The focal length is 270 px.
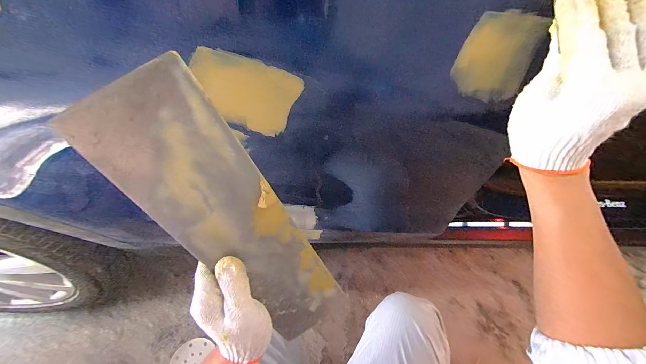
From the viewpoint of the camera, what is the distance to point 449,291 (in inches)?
40.16

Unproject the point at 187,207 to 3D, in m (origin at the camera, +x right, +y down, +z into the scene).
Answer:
(-0.119, 0.022, 0.239)

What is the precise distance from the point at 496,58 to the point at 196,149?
0.307 meters

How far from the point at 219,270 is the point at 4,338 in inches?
44.34

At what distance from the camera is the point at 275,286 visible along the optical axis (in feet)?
1.028

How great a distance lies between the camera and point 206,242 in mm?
258

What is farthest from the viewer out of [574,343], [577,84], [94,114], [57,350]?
[57,350]

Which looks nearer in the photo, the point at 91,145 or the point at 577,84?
the point at 91,145

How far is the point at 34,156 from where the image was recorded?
2.902 feet

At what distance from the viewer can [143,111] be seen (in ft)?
0.644

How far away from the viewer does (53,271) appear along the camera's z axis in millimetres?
659

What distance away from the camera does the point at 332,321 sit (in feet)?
3.035

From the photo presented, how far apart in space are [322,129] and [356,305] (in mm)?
731

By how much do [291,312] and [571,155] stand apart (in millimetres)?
336

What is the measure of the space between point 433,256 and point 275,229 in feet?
3.159

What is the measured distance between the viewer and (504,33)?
0.266 m

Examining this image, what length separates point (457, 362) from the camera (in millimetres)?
928

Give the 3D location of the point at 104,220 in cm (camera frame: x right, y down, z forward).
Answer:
(-44.8, 7.9, 55.6)

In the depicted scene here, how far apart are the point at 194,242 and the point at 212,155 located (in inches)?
3.42

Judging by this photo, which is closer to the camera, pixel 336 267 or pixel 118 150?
pixel 118 150

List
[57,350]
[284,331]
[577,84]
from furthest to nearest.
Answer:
[57,350]
[284,331]
[577,84]

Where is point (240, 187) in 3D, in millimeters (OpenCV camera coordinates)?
(-75, 5, 246)

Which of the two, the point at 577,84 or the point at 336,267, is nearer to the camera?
the point at 577,84
